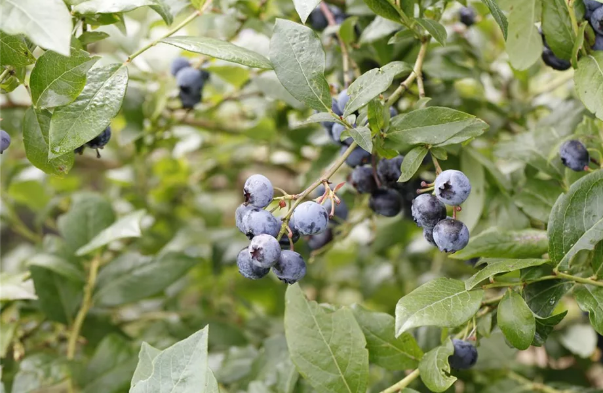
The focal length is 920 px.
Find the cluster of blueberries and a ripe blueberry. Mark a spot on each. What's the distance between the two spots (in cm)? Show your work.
Cluster of blueberries: pixel (270, 232), depth ~ 37.9 cm
Ripe blueberry: pixel (452, 187), depth ~ 38.2 cm
Difference across the image ~ 7.8 cm
Depth difference = 38.2 - 37.9 = 0.3 cm
Straight-line distance = sqrt(difference across the image**2 + depth difference**2) = sqrt(7.8**2 + 0.3**2) = 7.8 cm
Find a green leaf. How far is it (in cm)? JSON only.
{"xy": [219, 50], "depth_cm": 40.2}
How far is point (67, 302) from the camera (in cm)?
54.6
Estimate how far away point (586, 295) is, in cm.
39.5
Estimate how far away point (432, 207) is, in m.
0.391
